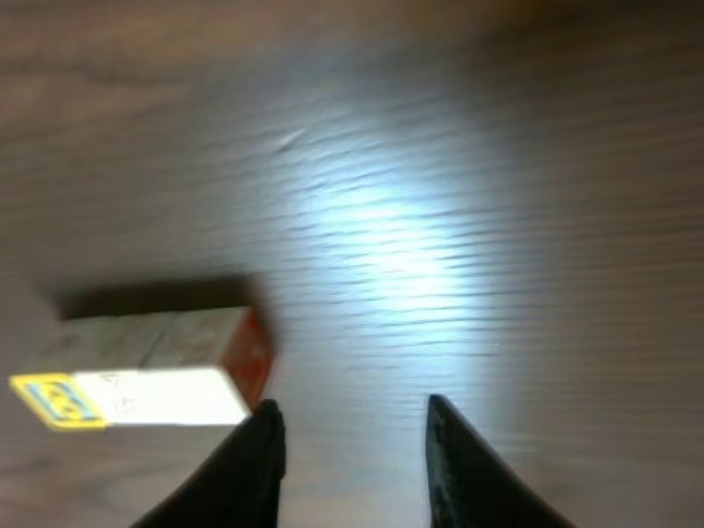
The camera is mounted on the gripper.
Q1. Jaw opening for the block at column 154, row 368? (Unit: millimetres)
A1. Somewhere near 39 millimetres.

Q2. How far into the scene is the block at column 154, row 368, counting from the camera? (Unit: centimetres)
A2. It's roughly 15.8 centimetres from the lens.

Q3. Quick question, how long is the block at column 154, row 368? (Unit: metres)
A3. Somewhere around 0.094 metres.

